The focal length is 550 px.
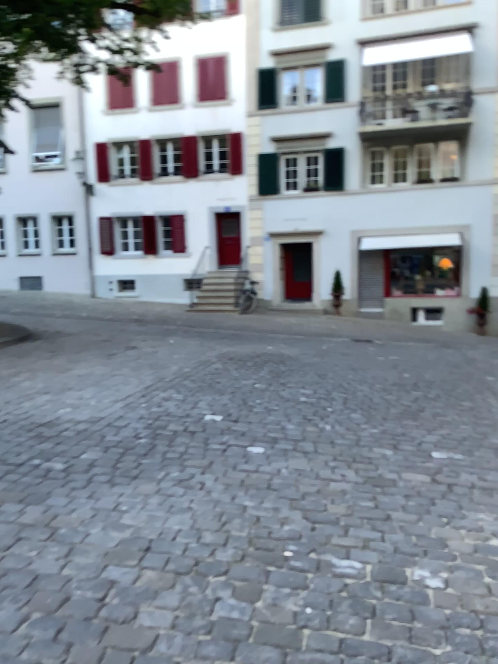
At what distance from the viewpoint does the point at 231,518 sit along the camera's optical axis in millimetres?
2902

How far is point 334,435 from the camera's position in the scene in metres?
4.45

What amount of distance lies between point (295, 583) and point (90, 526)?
110 centimetres

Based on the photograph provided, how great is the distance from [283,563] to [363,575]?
0.35m

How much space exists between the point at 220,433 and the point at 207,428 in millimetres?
176

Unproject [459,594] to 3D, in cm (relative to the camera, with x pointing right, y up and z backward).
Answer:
(87, -111, -226)

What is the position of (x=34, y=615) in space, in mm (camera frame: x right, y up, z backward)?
(-804, -1088, -2062)

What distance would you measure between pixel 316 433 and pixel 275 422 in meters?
0.42

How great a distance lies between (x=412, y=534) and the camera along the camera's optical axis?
2.76 m

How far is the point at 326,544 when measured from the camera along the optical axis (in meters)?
2.64

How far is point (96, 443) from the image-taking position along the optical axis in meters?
4.06

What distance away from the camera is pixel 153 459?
3.78 metres

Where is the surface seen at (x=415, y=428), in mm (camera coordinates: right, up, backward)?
(1422, -879, -4676)

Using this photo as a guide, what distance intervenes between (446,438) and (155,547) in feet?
8.94

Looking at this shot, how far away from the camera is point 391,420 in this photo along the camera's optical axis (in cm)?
489

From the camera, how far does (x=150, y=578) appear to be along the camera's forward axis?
2.32 m

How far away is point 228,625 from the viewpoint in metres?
2.04
